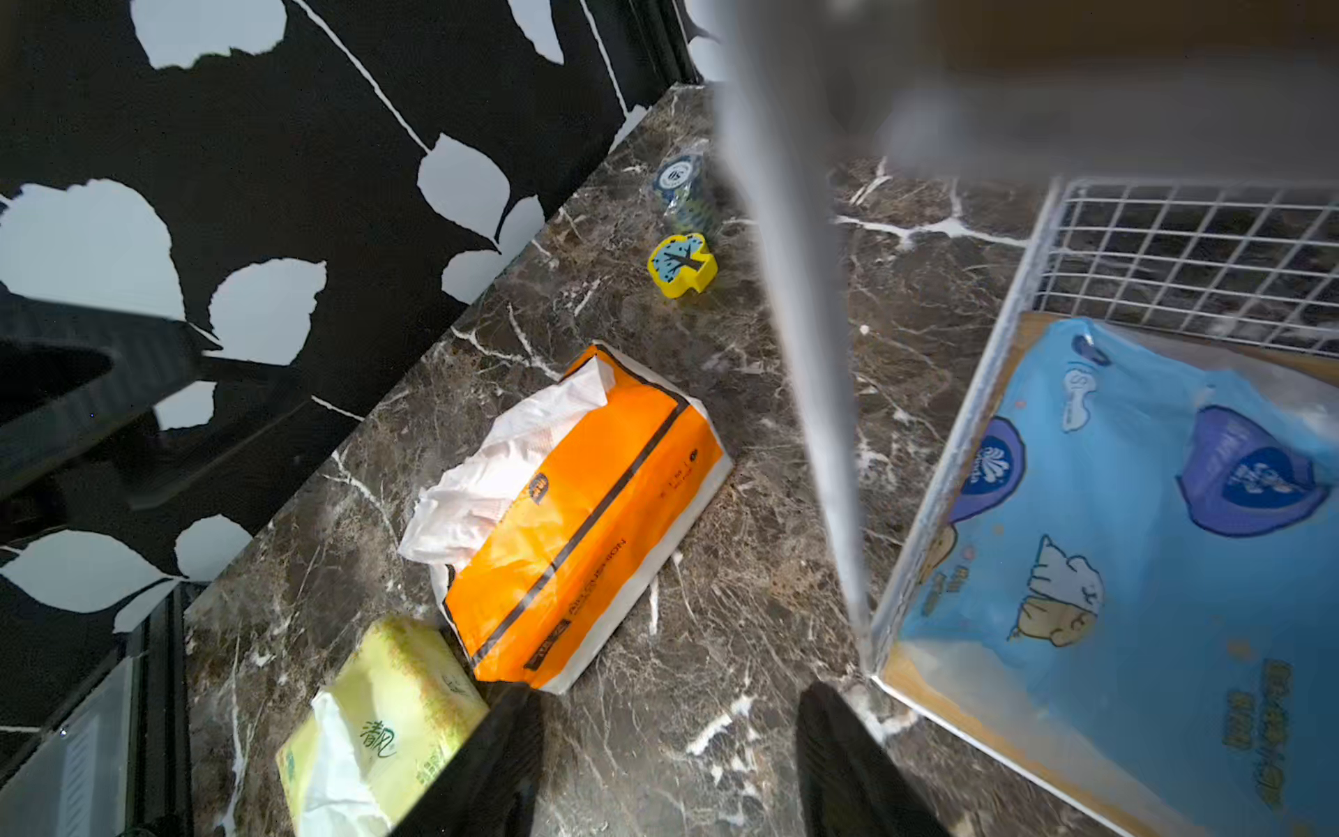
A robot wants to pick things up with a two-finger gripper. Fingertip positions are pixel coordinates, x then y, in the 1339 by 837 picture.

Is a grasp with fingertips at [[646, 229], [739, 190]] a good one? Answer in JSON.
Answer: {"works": true}

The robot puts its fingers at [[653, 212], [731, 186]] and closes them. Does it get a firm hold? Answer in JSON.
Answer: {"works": true}

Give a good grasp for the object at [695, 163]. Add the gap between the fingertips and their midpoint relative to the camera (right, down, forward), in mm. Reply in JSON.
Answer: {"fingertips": [[653, 230], [727, 211]], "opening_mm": 62, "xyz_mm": [20, -153, 369]}

